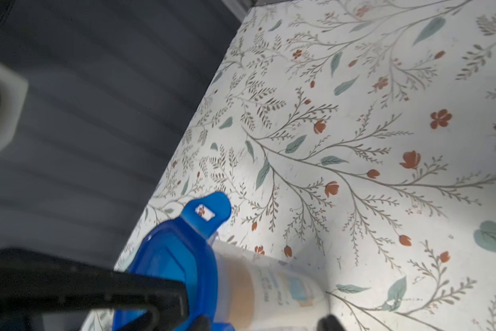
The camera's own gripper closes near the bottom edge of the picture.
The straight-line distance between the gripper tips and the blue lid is 3.1 inches.
